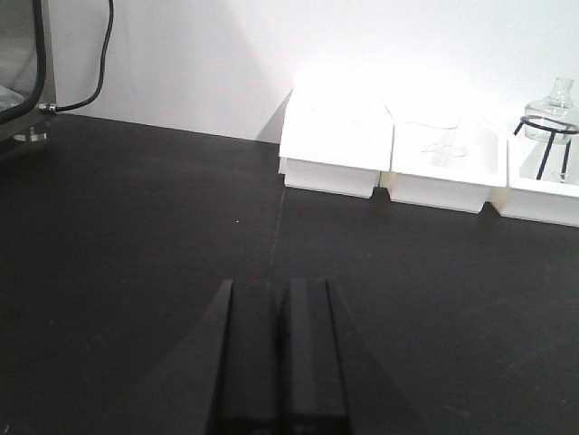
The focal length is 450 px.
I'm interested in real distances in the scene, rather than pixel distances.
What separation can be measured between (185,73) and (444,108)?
1.542 feet

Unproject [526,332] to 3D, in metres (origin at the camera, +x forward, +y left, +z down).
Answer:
(0.417, -0.229, 0.123)

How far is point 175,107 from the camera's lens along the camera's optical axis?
0.845 metres

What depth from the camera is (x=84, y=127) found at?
2.648ft

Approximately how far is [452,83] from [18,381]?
76.0 centimetres

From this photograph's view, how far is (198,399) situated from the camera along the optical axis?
0.070 metres

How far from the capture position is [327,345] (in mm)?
87

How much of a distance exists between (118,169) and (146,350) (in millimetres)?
375

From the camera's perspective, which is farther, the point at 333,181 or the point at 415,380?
the point at 333,181

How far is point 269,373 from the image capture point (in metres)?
0.082

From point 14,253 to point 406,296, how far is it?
386mm

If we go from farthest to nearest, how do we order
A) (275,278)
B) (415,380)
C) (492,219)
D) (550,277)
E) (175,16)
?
(175,16)
(492,219)
(550,277)
(275,278)
(415,380)

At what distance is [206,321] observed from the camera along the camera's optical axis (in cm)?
9.7

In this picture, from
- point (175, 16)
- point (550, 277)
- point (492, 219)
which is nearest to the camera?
point (550, 277)

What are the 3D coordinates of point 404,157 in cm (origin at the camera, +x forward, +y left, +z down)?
(62.9, -17.8, -5.9)

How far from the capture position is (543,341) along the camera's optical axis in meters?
0.408

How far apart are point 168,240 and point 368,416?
1.451ft

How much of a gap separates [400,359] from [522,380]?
0.320 feet

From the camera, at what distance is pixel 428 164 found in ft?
2.145

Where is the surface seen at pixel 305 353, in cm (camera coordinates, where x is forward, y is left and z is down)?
(8.4, -0.5, 2.9)

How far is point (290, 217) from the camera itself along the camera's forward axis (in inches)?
22.63

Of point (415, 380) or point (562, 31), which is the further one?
point (562, 31)

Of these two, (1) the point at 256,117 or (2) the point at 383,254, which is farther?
(1) the point at 256,117
